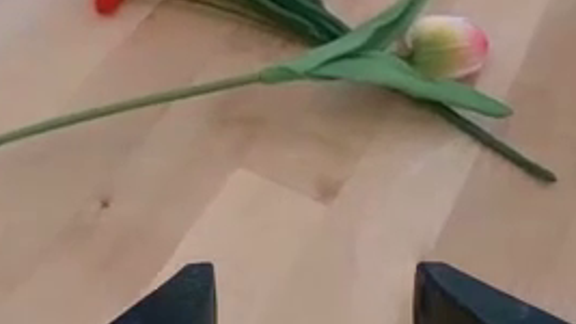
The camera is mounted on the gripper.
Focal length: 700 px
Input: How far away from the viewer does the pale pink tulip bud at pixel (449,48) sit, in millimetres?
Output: The pale pink tulip bud at pixel (449,48) sits about 339 millimetres away.
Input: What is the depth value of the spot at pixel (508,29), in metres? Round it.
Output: That's 0.39 metres.
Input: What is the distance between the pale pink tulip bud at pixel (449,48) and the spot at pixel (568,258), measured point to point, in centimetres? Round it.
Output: Best guess: 11 centimetres.
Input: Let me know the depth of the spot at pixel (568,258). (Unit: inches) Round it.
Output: Around 12 inches.
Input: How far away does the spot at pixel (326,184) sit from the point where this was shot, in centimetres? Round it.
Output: Roughly 32 centimetres.
